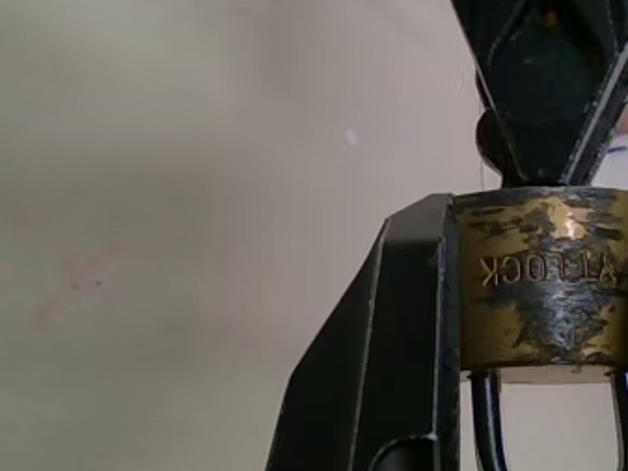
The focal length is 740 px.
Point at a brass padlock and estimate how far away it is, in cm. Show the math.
Pixel: (550, 285)
Edge pixels: (546, 188), (546, 365)
Span in the image = 365 - 188 = 177 px
Actual span ≈ 2.1 cm
Depth = focal length × actual span / span in the image = 740 × 2.1 / 177 = 8.8 cm
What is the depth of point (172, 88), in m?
0.204
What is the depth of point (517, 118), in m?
0.095
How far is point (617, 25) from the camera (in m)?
0.093
